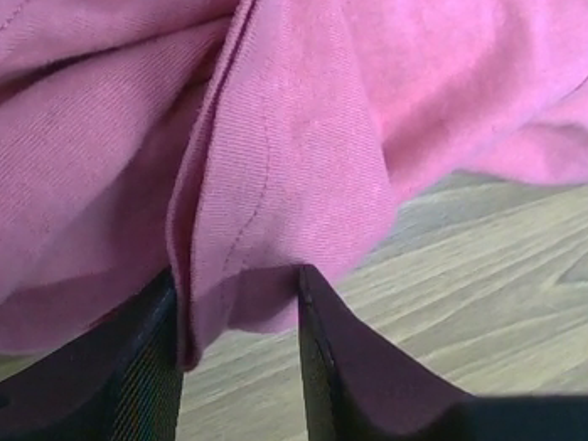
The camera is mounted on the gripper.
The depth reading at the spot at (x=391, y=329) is 22 centimeters.
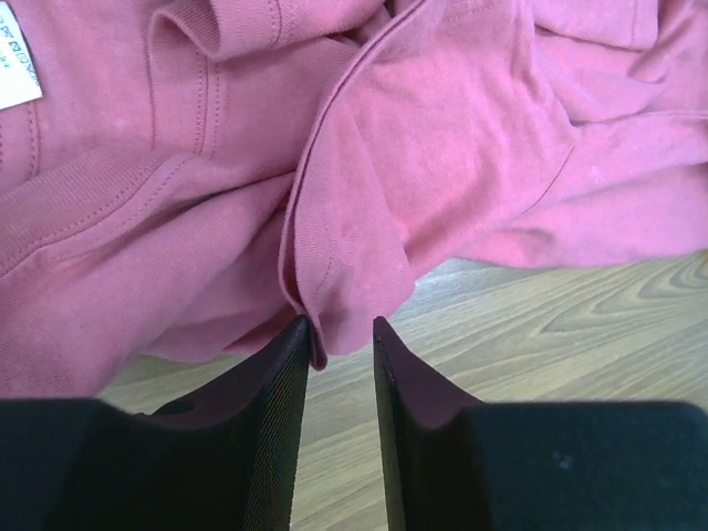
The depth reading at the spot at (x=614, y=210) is 24 centimeters.
